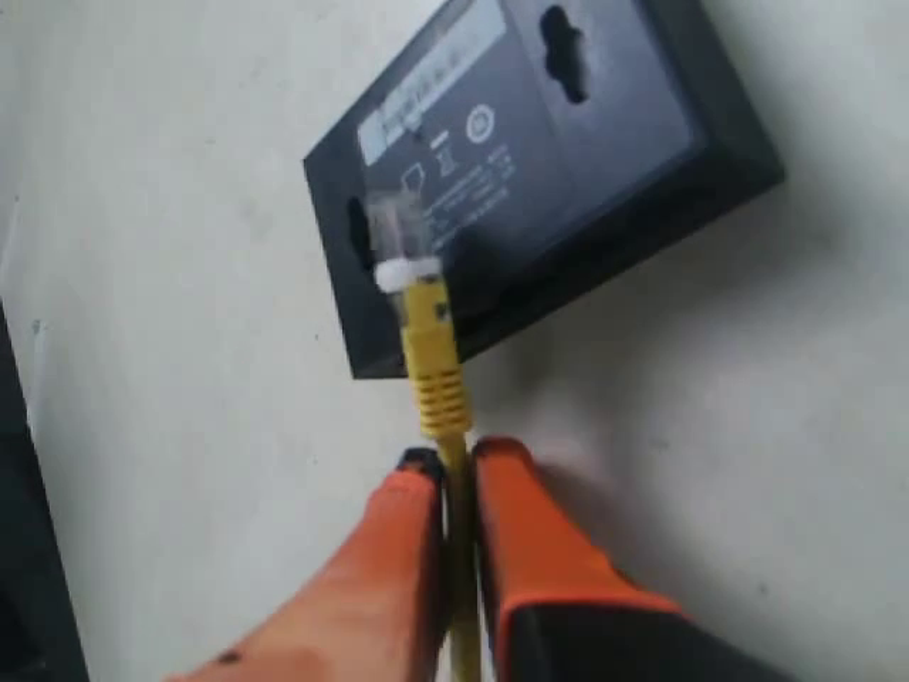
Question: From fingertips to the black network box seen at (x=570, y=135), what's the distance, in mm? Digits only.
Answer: 64

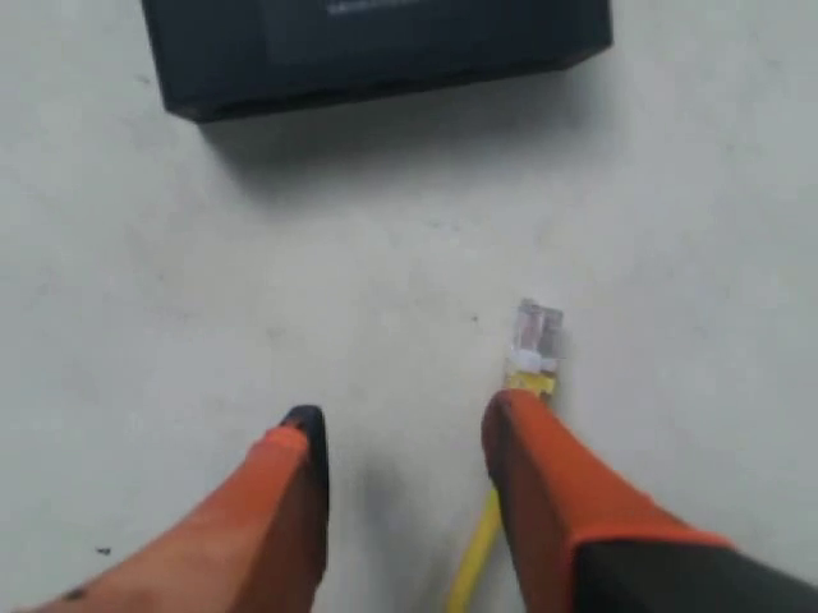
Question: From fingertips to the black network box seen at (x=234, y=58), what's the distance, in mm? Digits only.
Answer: 81

